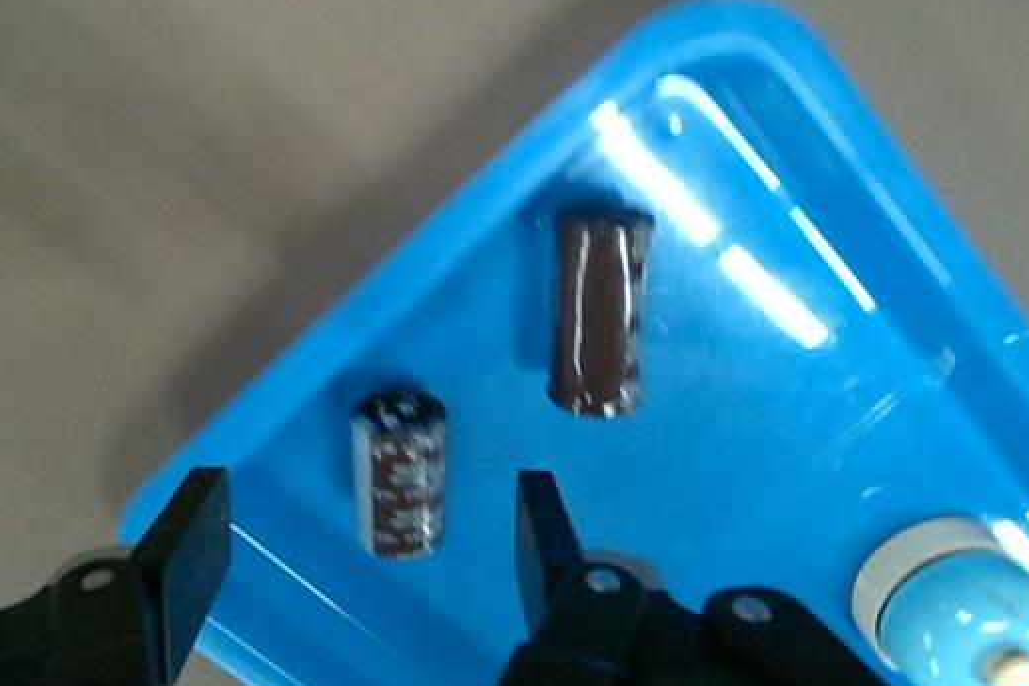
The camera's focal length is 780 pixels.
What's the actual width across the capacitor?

2.9 centimeters

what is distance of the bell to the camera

26.5 centimeters

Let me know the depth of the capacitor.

23.4 centimeters

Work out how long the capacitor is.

5.3 centimeters

